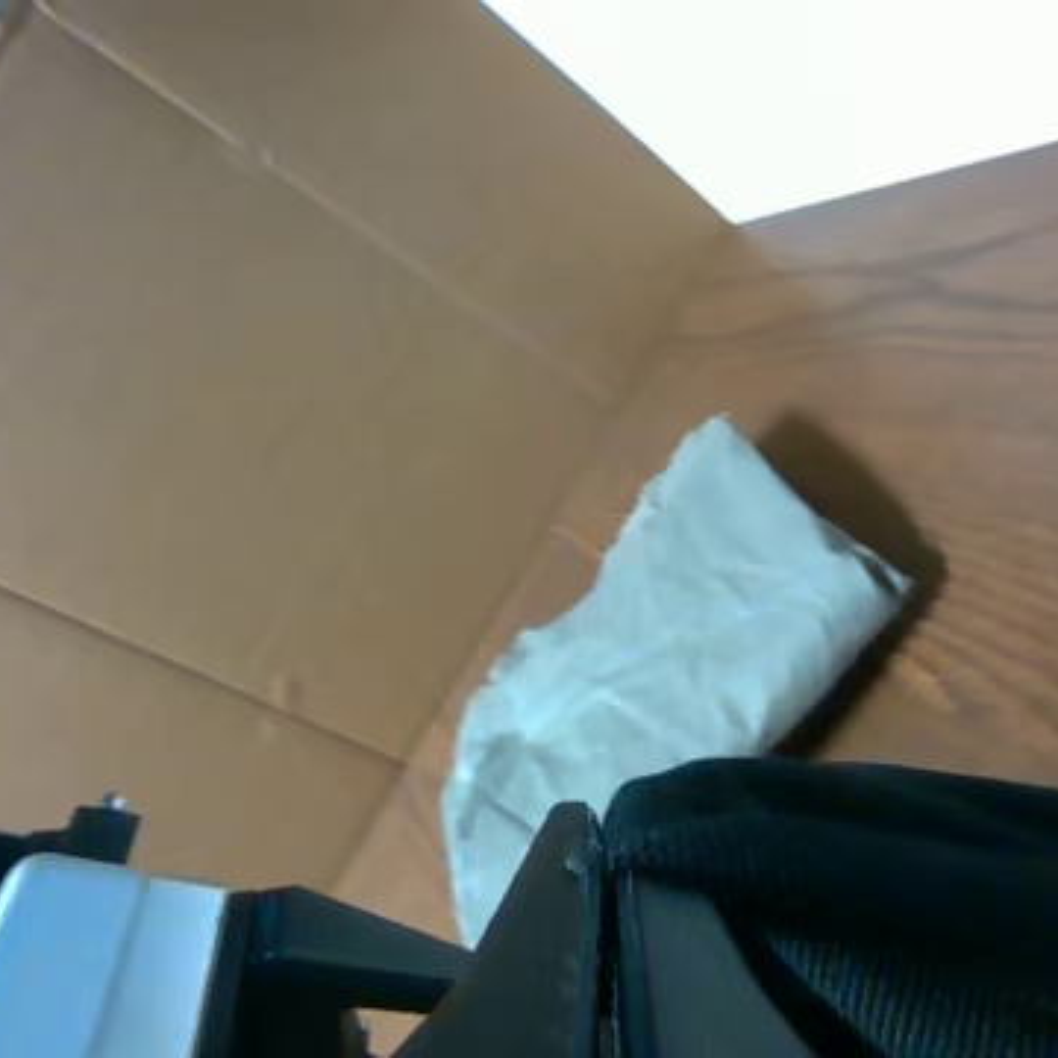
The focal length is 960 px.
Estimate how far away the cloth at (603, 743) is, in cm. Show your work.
True span ≈ 26.7 cm
Opposite edges: (460, 911), (806, 507)
Span in pixels = √((806 − 460)² + (911 − 507)²) = 532 px
Depth = focal length × true span ÷ span in pixels = 960 × 26.7 ÷ 532 = 48.2 cm
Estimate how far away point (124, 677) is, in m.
0.752
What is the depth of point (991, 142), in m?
0.615
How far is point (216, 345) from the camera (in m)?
0.742
